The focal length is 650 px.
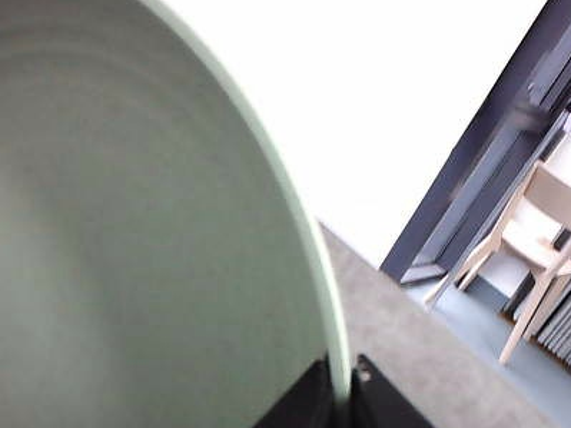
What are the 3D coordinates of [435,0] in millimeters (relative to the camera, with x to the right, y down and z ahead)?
(244, -346, 1058)

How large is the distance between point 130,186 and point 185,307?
0.032 meters

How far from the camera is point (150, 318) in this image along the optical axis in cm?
17.0

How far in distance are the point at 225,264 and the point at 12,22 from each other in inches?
2.91

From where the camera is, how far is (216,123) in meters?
0.147

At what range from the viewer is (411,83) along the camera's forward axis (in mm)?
1167

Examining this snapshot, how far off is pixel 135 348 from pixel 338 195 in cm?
106.8

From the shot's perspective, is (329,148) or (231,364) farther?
(329,148)

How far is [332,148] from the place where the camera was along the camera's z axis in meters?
1.118

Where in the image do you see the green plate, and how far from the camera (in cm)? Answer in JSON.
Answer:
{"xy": [90, 261], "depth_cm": 17.5}

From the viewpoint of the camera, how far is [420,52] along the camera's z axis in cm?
112.1

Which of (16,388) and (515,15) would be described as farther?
(515,15)

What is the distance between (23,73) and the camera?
0.167 metres

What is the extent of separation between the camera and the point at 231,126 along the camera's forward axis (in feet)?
0.475

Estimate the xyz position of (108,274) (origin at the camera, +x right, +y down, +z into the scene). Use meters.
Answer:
(-0.046, 0.016, 0.174)

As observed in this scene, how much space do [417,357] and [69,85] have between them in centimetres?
63.4

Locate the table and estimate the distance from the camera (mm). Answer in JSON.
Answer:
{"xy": [475, 390], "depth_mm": 734}

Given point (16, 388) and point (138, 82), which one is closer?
point (138, 82)

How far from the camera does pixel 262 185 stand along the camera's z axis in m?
0.144
